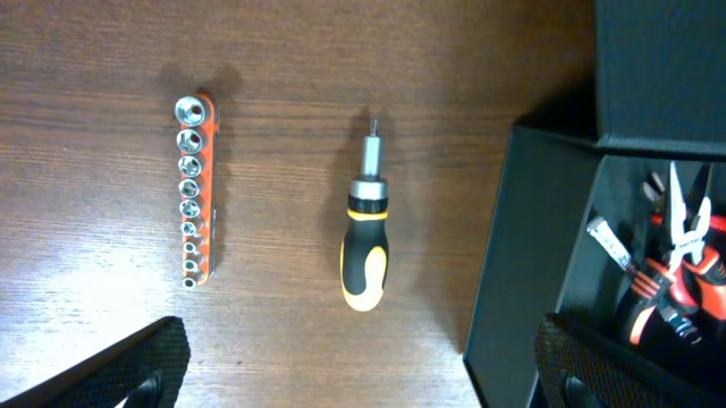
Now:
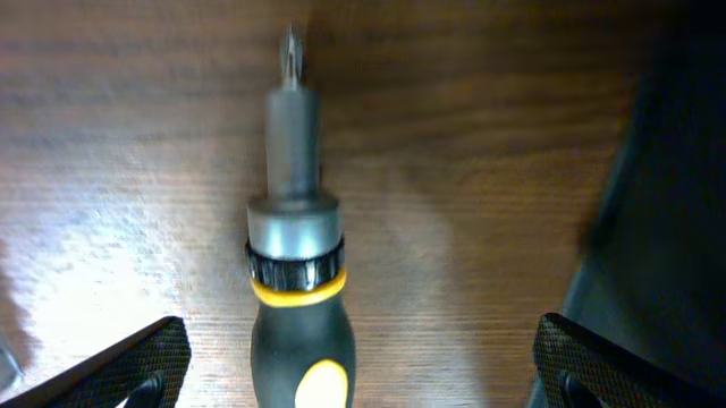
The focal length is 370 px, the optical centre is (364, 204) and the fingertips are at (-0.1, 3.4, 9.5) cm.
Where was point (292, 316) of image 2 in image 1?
[364, 225]
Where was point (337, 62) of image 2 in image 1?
[390, 127]
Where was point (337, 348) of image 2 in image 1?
[383, 243]
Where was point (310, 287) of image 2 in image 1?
[374, 211]
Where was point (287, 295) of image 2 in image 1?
[363, 214]
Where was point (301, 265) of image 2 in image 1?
[371, 202]
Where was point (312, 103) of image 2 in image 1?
[382, 141]
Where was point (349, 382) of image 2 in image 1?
[386, 262]
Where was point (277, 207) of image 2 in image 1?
[363, 178]
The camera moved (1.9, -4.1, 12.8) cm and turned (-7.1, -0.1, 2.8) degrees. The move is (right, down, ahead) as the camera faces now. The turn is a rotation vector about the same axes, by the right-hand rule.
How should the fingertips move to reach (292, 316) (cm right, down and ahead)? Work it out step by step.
Same point in image 1: (364, 225)
Lens distortion: small
Without the rotation = (364, 225) rotated by (7.1, 0.1, -2.8) degrees = (365, 179)
Shift in y = 179 - 316 = -137 px
Pixels from centre = 179 - 204 = -25 px
Depth = (focal length * move down - pixels from centre * move ahead) / shift = (370 * (-4.1) - (-25) * 12.8) / (-137) = (-1517 - (-320)) / (-137) = -1197 / (-137) = 8.7 cm
Right of the camera = (x - centre x) * depth / focal length = (292 - 364) * 8.7 / 370 = -1.7 cm
Down from the camera = (y - centre y) * depth / focal length = (316 - 204) * 8.7 / 370 = 2.6 cm
Offset = (right, down, depth) - fingertips = (-1.7, 2.6, 8.7) - (-0.1, 3.4, 9.5) = (-1.6, -0.8, -0.8) cm
Would closing now pinch that exact spot? yes
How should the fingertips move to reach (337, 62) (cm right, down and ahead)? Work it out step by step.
Same point in image 1: (390, 127)
Lens distortion: small
Without the rotation = (390, 127) rotated by (7.1, 0.1, -2.8) degrees = (386, 76)
Shift in x = 386 - 337 = 49 px
Pixels from centre = 386 - 364 = 22 px
Depth = (focal length * move right - pixels from centre * move ahead) / shift = (370 * 1.9 - 22 * 12.8) / 49 = (703 - 281.6) / 49 = 421.4 / 49 = 8.6 cm
Right of the camera = (x - centre x) * depth / focal length = (337 - 364) * 8.6 / 370 = -0.6 cm
Down from the camera = (y - centre y) * depth / focal length = (62 - 204) * 8.6 / 370 = -3.3 cm
Offset = (right, down, depth) - fingertips = (-0.6, -3.3, 8.6) - (-0.1, 3.4, 9.5) = (-0.5, -6.7, -0.9) cm
Would closing now pinch that exact spot? no
